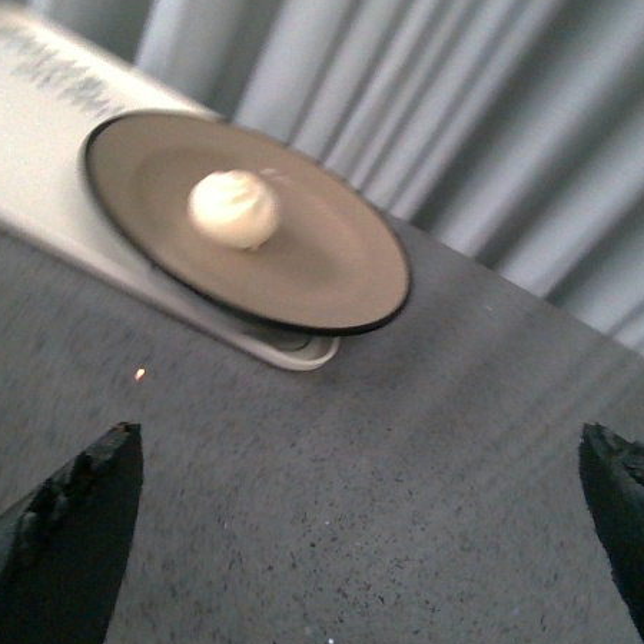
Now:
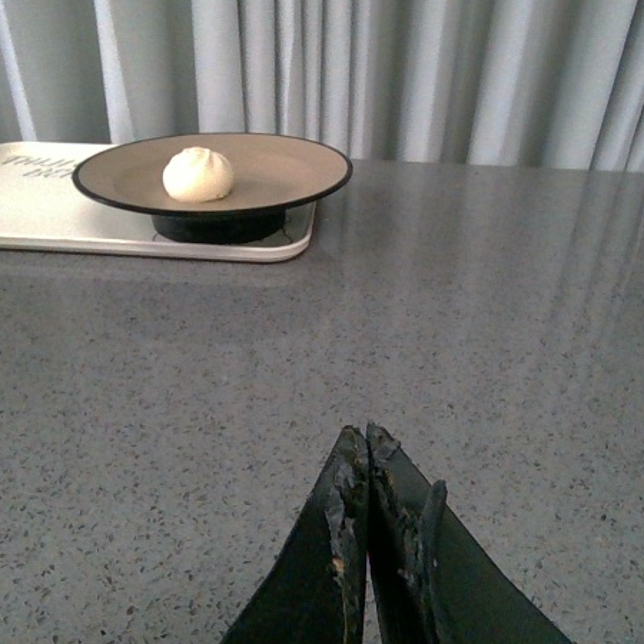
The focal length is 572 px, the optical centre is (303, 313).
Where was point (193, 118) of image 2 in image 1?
[240, 81]
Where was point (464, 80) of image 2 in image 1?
[540, 191]
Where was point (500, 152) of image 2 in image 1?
[539, 277]
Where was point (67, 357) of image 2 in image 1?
out of view
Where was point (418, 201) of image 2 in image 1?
[447, 316]
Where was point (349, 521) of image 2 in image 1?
on the gripper
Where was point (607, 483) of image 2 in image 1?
out of view
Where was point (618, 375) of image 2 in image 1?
out of view
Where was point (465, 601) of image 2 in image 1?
on the gripper
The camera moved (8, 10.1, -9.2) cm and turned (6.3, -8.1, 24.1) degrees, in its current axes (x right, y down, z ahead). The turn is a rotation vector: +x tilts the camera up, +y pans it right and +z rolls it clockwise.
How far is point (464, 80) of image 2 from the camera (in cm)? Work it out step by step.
Same point in image 1: (540, 191)
Lens distortion: small
Corrected for the turn = (540, 191) rotated by (-6.3, 8.1, -24.1) degrees = (569, 142)
Parallax in x = 569 - 464 = 105 px
Pixels from centre = 569 - 303 = 266 px
Depth = (focal length × move right - pixels from centre × move ahead) / parallax = (572 × 8 - 266 × (-9.2)) / 105 = (4576 - (-2447.2)) / 105 = 7023.2 / 105 = 66.9 cm
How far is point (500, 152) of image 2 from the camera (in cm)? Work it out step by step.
Same point in image 1: (539, 277)
Lens distortion: small
Corrected for the turn = (539, 277) rotated by (-6.3, 8.1, -24.1) degrees = (610, 222)
Parallax in x = 610 - 500 = 110 px
Pixels from centre = 610 - 303 = 307 px
Depth = (focal length × move right - pixels from centre × move ahead) / parallax = (572 × 8 - 307 × (-9.2)) / 110 = (4576 - (-2824.4)) / 110 = 7400.4 / 110 = 67.3 cm
